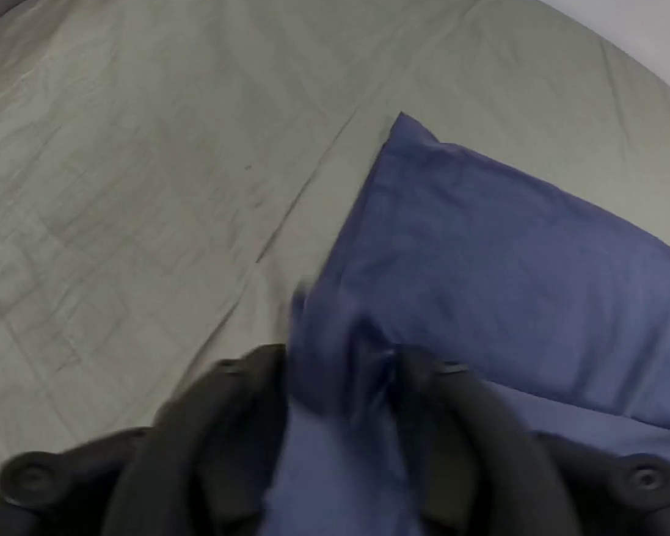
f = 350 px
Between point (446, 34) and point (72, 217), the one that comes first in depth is point (72, 217).
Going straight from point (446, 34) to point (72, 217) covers 41.9 cm.
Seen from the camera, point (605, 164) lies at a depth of 28.5 cm.
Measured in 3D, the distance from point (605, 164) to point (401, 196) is 26.3 cm.
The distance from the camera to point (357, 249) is 19.6 cm.
